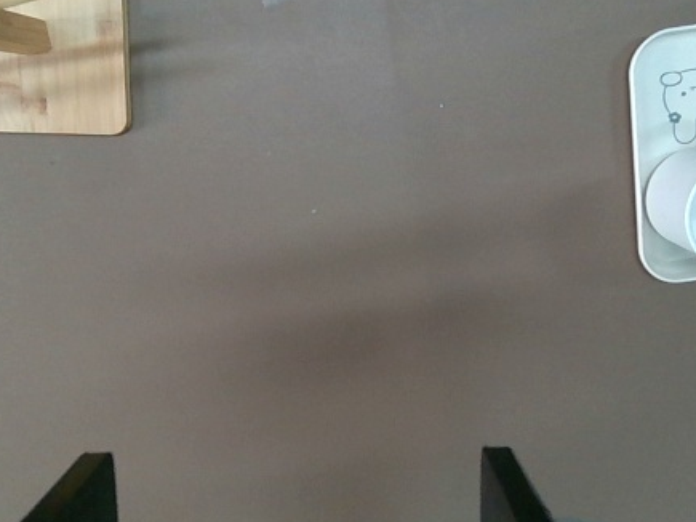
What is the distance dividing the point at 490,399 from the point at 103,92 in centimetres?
44.5

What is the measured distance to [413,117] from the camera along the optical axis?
0.529 metres

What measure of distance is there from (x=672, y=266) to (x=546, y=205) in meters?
0.126

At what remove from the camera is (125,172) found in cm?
54.5

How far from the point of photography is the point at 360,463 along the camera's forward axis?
60.8cm

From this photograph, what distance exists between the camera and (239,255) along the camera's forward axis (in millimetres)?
561

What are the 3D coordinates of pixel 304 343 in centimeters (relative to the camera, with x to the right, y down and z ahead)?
(-4.0, 7.6, 58.0)

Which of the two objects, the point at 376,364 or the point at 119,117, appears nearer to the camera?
the point at 119,117

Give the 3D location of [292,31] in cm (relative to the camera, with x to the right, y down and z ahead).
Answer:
(-4.7, -19.4, 51.4)

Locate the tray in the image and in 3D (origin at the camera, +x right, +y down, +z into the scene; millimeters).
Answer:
(656, 79), at (261, -154, 517)

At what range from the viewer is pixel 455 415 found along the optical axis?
1.950ft

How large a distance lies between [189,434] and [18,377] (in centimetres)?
17.3

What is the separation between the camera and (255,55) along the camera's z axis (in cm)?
51.9

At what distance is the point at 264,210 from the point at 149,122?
126 millimetres

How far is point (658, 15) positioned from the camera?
1.657 ft

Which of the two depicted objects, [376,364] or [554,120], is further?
[376,364]

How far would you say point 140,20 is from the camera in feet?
1.684

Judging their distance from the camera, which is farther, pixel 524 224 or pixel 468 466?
pixel 468 466
